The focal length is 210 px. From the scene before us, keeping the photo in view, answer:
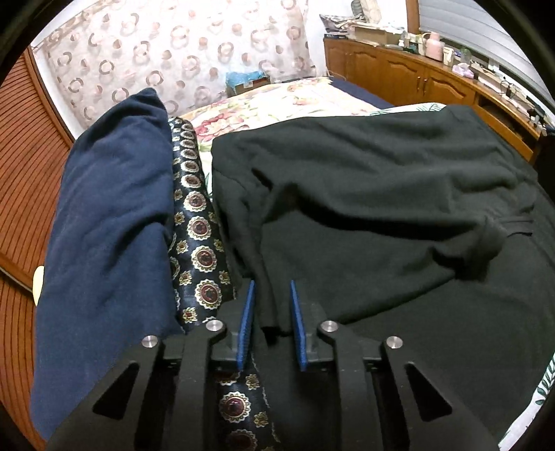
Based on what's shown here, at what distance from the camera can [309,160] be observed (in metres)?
0.180

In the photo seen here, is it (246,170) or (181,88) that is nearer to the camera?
(246,170)

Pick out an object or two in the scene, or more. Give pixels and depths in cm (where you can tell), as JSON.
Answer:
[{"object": "bed", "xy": [277, 101], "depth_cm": 90.4}, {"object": "black garment", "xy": [364, 215], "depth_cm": 14.0}, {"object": "folded navy garment", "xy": [103, 222]}, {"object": "medallion-patterned cloth", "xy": [199, 239]}]

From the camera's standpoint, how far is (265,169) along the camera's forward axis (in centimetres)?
17.6

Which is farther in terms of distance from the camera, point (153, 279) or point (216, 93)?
point (216, 93)

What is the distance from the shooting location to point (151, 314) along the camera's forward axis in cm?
8.4

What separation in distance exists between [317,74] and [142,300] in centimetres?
217.7

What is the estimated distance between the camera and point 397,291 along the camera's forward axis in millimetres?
114

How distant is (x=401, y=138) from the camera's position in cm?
18.9

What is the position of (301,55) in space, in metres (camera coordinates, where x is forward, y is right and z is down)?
(1.381, 0.263, -1.559)

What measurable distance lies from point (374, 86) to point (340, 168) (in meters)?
1.589

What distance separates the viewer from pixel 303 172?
17.0 centimetres

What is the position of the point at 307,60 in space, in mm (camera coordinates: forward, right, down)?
(1432, 321, -1543)

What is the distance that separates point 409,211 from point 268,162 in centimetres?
12.5

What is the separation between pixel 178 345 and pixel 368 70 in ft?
5.897

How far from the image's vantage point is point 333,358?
6.3 cm

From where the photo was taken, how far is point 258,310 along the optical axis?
11.3 centimetres

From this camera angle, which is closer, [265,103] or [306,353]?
[306,353]
